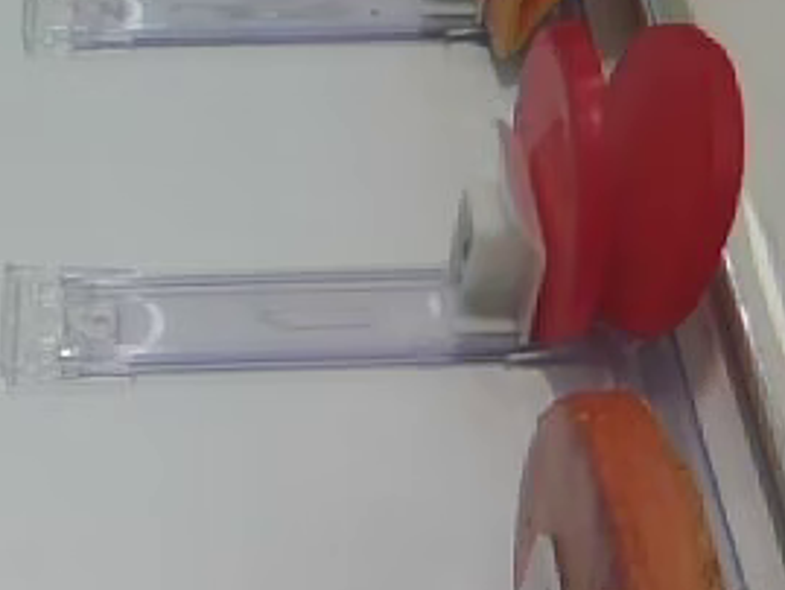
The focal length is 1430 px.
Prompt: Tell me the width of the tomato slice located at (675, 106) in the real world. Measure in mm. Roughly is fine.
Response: Close to 28mm.

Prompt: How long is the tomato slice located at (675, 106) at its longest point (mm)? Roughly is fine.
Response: It measures roughly 76mm.

